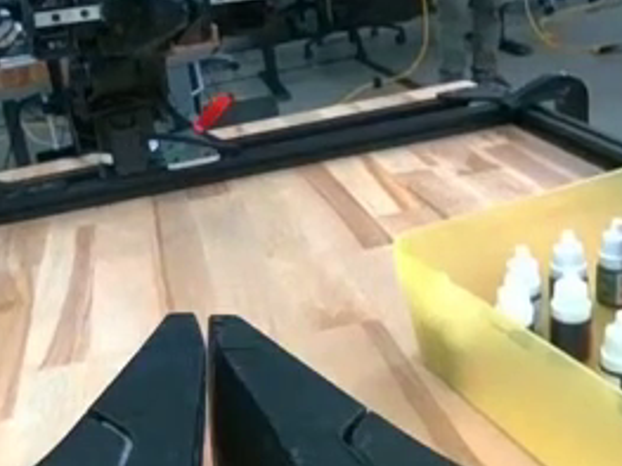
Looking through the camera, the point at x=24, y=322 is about 51.3 cm away.
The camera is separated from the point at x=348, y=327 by 47.4 cm.
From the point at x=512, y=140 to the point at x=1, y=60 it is 127.0 cm.
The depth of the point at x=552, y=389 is 32.6 cm.
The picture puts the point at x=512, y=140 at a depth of 75.1 cm.
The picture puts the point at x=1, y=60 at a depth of 162.9 cm.
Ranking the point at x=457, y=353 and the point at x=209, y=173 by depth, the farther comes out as the point at x=209, y=173.
